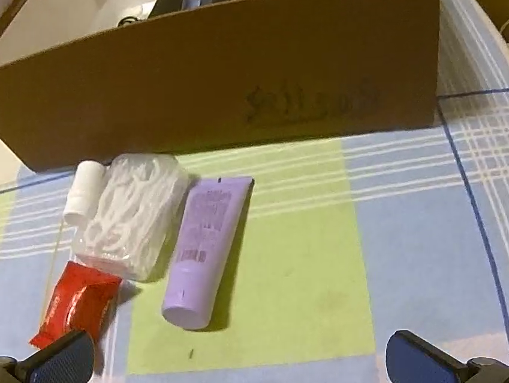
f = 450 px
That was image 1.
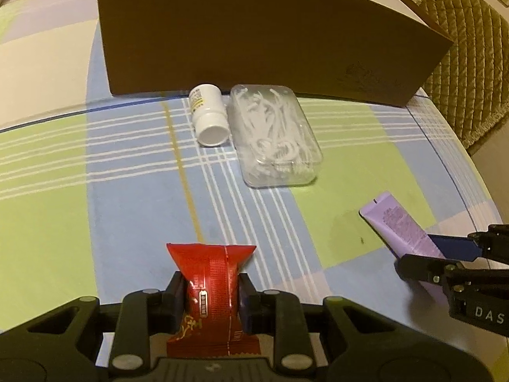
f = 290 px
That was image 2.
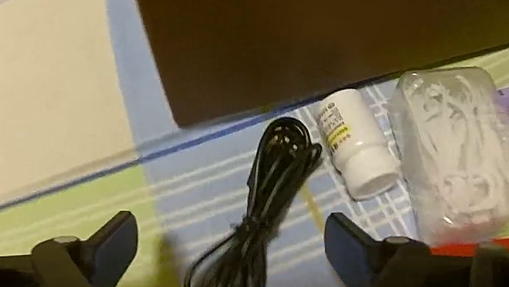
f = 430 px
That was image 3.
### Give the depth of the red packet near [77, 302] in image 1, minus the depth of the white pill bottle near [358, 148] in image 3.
79 mm

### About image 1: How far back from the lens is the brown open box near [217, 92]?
About 280 mm

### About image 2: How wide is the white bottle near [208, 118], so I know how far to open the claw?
About 27 mm

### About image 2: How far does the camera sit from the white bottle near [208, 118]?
About 206 mm

